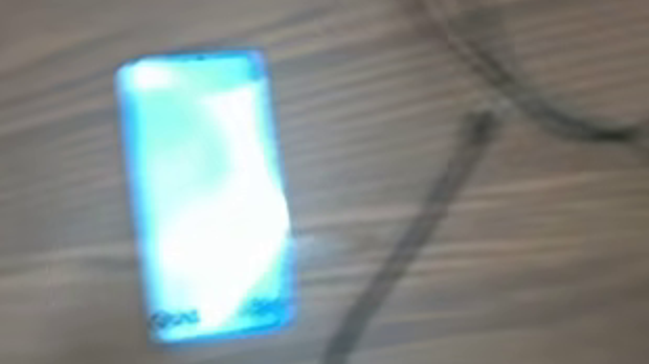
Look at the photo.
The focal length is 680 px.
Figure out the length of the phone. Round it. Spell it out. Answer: six inches
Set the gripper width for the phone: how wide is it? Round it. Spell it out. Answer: three inches
